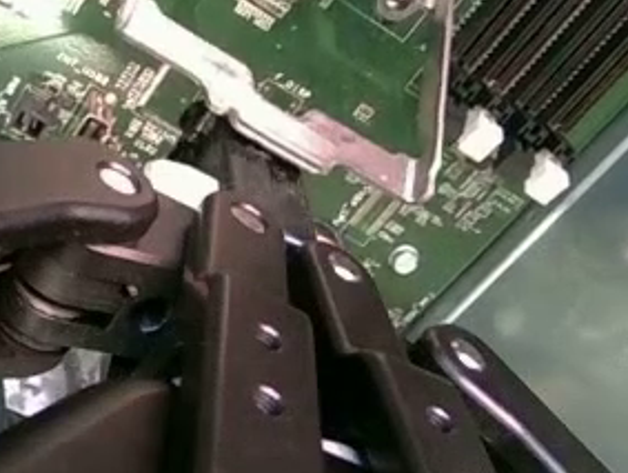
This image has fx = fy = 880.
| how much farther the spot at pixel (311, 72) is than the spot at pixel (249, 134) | 4.4 cm. |
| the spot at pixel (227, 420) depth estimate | 8.0 cm. |
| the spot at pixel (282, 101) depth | 20.8 cm. |
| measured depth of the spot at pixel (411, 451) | 9.3 cm. |
